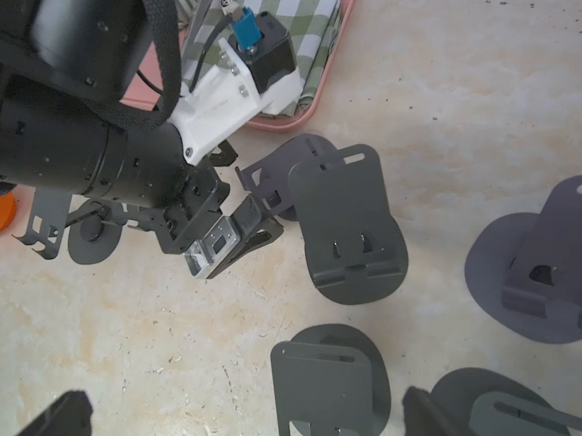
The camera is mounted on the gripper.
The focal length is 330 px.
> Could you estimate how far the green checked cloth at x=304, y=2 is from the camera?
The green checked cloth sits about 38.0 centimeters away.
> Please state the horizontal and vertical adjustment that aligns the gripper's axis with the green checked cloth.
Correction is 6.2 centimeters to the right and 11.5 centimeters up.
